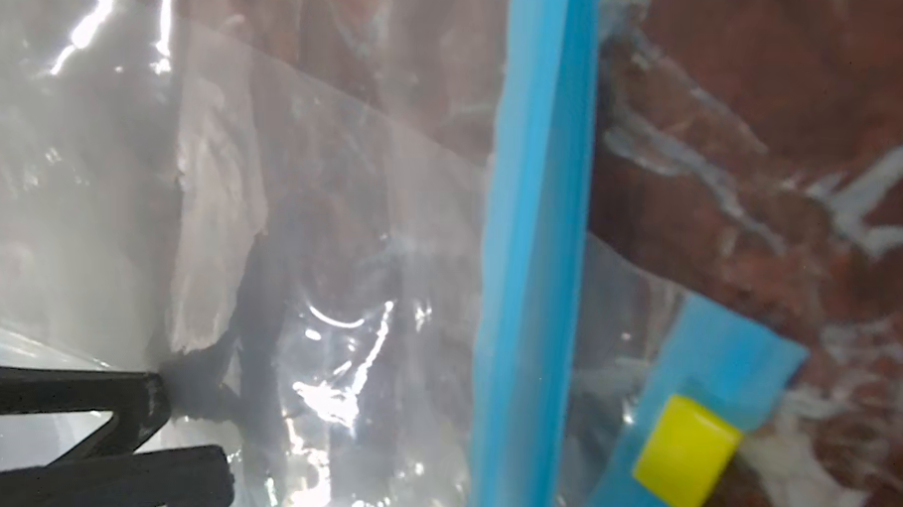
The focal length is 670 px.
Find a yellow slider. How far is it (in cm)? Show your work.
Pixel: (684, 455)
Edge pixels: (660, 497), (712, 412)
Span in the image = √((712 − 660)² + (497 − 412)²) = 100 px
Physical span ≈ 1.4 cm
Distance = focal length × physical span / span in the image = 670 × 1.4 / 100 = 9.4 cm
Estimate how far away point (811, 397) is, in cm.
8.6
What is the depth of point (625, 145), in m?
0.096
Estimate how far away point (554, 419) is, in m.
0.108
